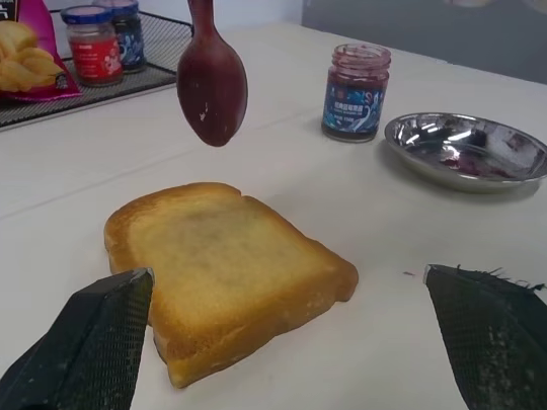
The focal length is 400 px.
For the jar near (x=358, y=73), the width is 5.6cm.
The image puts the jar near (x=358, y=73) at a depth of 35.9cm.
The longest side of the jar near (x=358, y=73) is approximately 8.7cm.
